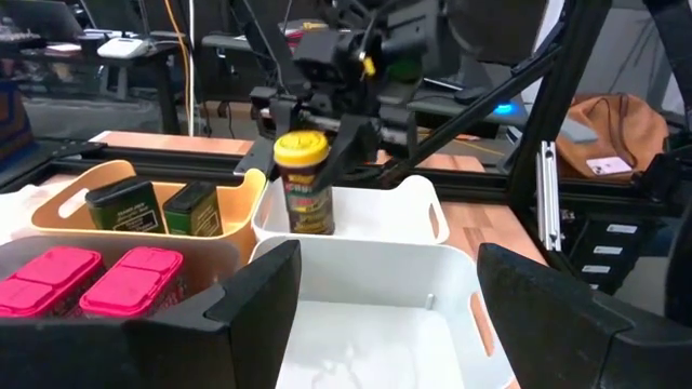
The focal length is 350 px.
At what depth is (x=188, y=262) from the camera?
314mm

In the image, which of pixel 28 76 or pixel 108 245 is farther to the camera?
pixel 28 76

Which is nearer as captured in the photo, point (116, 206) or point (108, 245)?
point (108, 245)

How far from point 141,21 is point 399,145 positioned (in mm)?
3222

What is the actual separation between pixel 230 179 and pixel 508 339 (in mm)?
489

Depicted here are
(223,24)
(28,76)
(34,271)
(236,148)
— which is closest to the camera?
(34,271)

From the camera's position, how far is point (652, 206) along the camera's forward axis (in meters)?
0.545

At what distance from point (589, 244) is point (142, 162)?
74.0 centimetres

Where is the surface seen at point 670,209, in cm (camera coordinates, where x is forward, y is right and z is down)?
(54.6, 50.7, 1.7)

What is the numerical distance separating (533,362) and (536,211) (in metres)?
0.521

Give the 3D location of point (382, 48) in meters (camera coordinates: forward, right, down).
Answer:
(0.358, 0.034, -0.154)

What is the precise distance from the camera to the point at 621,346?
0.055 metres

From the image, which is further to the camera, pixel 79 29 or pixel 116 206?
pixel 79 29

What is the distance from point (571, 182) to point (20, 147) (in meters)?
3.068

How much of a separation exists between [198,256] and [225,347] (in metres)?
0.277

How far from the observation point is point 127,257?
0.898ft

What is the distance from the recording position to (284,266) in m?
0.088

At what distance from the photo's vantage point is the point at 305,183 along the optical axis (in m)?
0.325

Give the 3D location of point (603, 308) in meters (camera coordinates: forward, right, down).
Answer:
(0.065, 0.047, 0.021)

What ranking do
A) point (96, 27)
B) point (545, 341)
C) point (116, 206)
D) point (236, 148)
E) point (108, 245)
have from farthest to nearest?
point (96, 27)
point (236, 148)
point (116, 206)
point (108, 245)
point (545, 341)

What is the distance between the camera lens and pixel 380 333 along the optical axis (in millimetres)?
327

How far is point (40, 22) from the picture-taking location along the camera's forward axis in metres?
1.671

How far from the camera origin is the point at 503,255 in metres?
0.093
